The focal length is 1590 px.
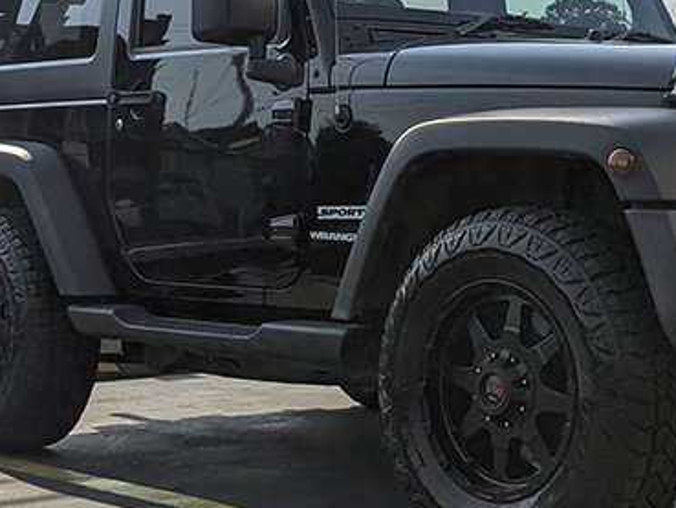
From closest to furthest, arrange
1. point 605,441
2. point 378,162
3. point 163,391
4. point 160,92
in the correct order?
point 605,441, point 378,162, point 160,92, point 163,391

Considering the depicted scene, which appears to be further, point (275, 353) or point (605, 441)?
point (275, 353)

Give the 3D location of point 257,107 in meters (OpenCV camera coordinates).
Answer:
(-0.25, -0.47, 5.10)

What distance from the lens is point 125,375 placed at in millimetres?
6996

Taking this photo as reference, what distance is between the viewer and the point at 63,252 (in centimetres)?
578

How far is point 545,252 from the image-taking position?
13.0ft

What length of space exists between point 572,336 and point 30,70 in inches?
121

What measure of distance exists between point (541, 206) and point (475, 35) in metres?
0.90

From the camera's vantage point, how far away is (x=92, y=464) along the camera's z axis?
6071 millimetres

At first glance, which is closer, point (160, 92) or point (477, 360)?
point (477, 360)

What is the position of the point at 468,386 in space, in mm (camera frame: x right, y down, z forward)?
(345, 351, 4213)

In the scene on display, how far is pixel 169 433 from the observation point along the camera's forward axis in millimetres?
6863

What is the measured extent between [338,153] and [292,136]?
22 cm

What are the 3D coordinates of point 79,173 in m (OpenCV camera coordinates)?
(-0.94, -0.30, 5.93)

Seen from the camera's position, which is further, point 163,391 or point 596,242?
point 163,391

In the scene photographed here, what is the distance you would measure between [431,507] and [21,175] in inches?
97.0

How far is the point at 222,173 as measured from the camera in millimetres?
5245

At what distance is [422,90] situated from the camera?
4.55 metres

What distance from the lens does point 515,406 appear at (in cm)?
410

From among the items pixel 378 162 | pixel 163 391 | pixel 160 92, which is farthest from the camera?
pixel 163 391

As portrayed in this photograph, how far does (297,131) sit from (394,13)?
0.50 meters

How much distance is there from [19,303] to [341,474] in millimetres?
1337

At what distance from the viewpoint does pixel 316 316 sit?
4991 mm
